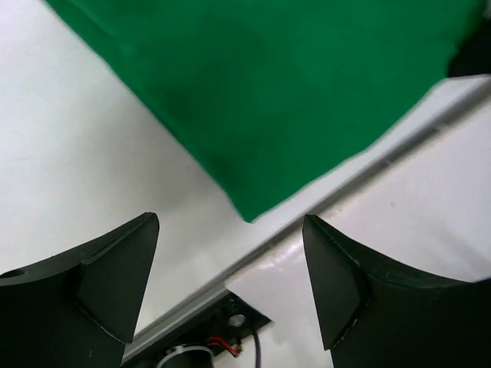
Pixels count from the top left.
To line the gripper up with the green cloth at (273, 90), it needs to move 2.8 centimetres to the right.
The remaining forward travel before the fingers are even with the green cloth at (273, 90) is 9.9 centimetres.
